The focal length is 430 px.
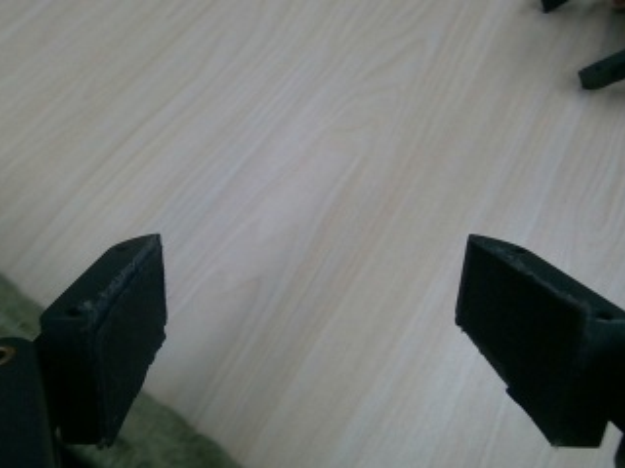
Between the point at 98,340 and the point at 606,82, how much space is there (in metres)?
0.385

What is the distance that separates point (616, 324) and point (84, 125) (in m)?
0.317

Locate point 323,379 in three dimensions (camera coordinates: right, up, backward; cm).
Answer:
(0.5, -8.1, -23.8)

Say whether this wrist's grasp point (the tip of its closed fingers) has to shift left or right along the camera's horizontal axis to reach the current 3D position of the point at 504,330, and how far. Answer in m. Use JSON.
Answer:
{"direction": "right", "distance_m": 0.039}

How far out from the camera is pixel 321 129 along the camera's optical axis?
30.4 cm

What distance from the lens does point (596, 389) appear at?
0.072 metres

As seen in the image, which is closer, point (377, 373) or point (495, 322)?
point (495, 322)

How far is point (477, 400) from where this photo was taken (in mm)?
243

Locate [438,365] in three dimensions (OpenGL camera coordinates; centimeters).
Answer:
(7.1, -7.5, -24.8)

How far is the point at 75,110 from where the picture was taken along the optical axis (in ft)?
0.963

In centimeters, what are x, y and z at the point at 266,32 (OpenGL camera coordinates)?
(-3.8, 16.3, -33.9)

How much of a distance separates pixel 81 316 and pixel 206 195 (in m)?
0.218

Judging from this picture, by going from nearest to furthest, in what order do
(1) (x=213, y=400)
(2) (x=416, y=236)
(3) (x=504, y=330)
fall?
(3) (x=504, y=330), (1) (x=213, y=400), (2) (x=416, y=236)

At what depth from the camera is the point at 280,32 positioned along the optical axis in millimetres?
340

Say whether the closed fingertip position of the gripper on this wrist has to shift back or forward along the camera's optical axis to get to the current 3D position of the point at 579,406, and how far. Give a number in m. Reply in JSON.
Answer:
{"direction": "back", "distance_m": 0.041}

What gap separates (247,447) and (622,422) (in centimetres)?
19.0

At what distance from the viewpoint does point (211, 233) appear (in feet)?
0.868

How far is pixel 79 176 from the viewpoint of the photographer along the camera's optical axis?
27.2 centimetres

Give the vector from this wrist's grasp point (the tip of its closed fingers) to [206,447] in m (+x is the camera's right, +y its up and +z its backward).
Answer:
(-0.054, -0.101, -0.097)

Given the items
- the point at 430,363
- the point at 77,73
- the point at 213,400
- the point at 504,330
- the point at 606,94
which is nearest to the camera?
the point at 504,330

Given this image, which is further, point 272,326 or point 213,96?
point 213,96

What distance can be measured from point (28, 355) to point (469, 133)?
31.3cm

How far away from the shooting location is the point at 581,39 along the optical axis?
367 millimetres

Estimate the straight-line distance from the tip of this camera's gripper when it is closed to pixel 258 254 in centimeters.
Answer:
15.2

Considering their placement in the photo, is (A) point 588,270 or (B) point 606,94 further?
(B) point 606,94

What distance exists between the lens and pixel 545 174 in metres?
0.308

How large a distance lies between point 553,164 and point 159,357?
29.3 cm
